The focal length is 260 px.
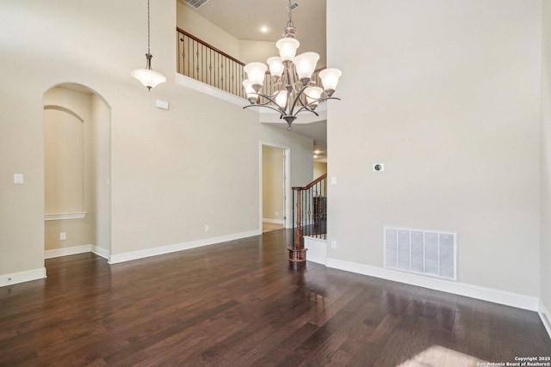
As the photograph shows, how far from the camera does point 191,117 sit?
500 cm

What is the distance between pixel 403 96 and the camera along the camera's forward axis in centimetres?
321

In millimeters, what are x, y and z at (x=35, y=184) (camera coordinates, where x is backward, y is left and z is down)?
(-3355, 3149, 11)

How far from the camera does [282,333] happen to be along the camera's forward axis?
207 centimetres

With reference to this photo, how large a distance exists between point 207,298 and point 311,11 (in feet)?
19.6

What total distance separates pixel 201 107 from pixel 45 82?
7.84ft

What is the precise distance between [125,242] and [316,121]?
4.47 m

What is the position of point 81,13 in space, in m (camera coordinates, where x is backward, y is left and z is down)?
(-3.67, 2.79, -2.45)

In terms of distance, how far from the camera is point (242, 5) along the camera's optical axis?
18.2ft

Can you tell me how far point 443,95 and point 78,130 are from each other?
5.83m

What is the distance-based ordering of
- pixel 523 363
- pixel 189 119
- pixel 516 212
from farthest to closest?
pixel 189 119 → pixel 516 212 → pixel 523 363

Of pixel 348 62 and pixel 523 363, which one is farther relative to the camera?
pixel 348 62

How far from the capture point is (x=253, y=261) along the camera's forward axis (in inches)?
161

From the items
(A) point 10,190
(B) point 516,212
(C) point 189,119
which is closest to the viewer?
(B) point 516,212

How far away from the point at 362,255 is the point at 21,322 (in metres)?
3.68

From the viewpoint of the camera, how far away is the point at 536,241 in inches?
96.9

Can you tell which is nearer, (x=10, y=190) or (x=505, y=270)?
(x=505, y=270)

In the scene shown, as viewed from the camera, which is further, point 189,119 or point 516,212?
point 189,119

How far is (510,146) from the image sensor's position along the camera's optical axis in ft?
8.41

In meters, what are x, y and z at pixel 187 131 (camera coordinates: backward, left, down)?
(-4.94, 1.71, -1.00)

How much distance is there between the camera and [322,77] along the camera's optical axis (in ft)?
9.55

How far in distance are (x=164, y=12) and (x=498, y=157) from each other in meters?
5.50

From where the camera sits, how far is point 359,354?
1.82 metres
